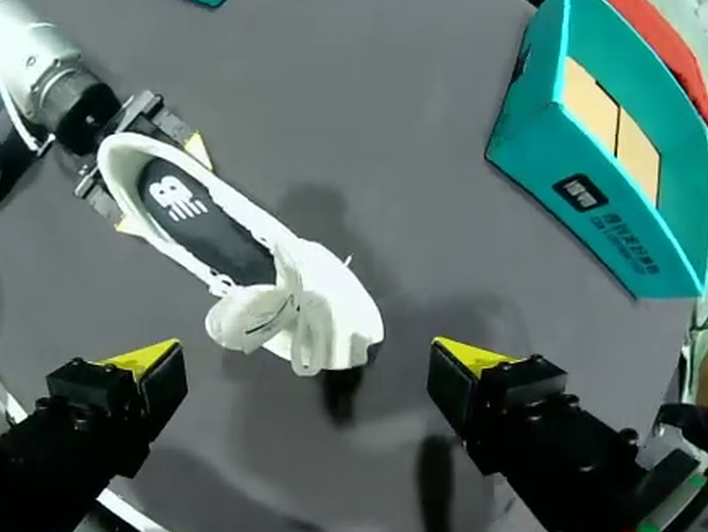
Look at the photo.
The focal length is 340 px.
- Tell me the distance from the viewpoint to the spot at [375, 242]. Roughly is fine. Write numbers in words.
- thirty-five centimetres
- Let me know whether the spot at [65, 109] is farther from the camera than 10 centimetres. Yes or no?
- yes
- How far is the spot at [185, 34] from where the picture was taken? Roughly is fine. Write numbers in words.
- thirty-three centimetres
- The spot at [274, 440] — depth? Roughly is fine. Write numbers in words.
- thirty-three centimetres
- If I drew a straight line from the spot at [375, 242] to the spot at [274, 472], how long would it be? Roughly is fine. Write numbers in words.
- twenty-eight centimetres
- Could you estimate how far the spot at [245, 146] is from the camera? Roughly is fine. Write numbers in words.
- thirty-four centimetres
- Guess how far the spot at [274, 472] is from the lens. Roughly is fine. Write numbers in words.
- thirty-three centimetres
